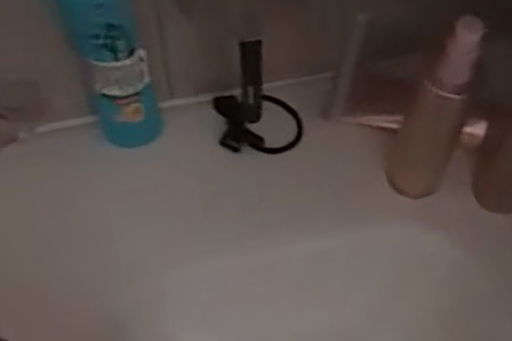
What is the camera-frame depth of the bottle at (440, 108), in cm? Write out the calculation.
Opposite edges: (484, 25), (399, 195)
Actual size across the view ≈ 13.1 cm
Size in the image = √((484 − 399)² + (195 − 25)²) = 190 px
Focal length ≈ 710 px
Depth = focal length × actual size / size in the image = 710 × 13.1 / 190 = 49.0 cm
